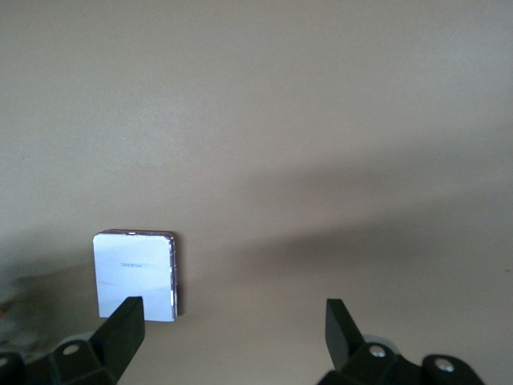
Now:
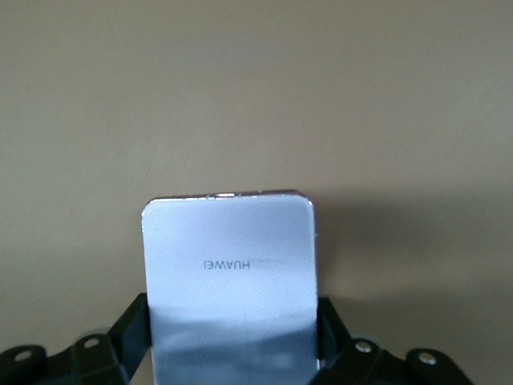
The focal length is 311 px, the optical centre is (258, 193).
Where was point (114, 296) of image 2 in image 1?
[89, 265]
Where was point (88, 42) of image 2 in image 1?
[53, 128]
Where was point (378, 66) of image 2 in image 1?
[212, 133]
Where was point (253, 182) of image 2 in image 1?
[154, 200]
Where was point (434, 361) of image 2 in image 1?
on the gripper
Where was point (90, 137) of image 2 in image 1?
[63, 181]
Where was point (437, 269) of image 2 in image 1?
[251, 237]
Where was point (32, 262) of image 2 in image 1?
[41, 251]
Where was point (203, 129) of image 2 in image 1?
[124, 173]
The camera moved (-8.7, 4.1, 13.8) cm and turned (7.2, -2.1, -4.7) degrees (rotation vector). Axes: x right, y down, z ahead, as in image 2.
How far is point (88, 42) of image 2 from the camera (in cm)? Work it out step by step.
In image 1: (53, 128)
Lens distortion: small
Without the rotation = (53, 128) rotated by (-7.2, 2.1, 4.7) degrees = (77, 154)
Disparity in y = 154 - 42 = 112 px
Pixels from centre = 154 - 193 = -39 px
Depth = (focal length * move down - pixels from centre * move ahead) / disparity = (311 * 4.1 - (-39) * 13.8) / 112 = (1275.1 - (-538.2)) / 112 = 1813.3 / 112 = 16.2 cm
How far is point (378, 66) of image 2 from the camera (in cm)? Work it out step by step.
In image 1: (212, 133)
Lens distortion: small
Without the rotation = (212, 133) rotated by (-7.2, 2.1, 4.7) degrees = (228, 170)
Disparity in x = 228 - 378 = -150 px
Pixels from centre = 228 - 258 = -30 px
Depth = (focal length * move right - pixels from centre * move ahead) / disparity = (311 * (-8.7) - (-30) * 13.8) / (-150) = (-2705.7 - (-414)) / (-150) = -2291.7 / (-150) = 15.3 cm
